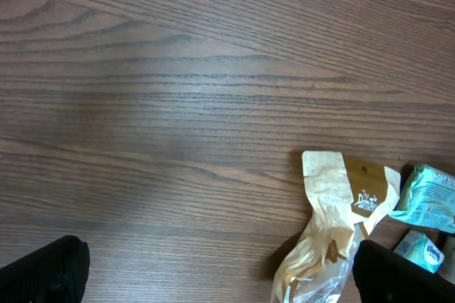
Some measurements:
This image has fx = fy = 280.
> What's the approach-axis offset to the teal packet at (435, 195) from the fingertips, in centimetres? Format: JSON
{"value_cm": 21.3}
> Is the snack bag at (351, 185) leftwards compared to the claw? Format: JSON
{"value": false}
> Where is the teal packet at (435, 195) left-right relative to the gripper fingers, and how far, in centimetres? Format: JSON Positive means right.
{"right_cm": 26.8}
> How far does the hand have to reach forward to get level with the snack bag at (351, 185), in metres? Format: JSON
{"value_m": 0.168}
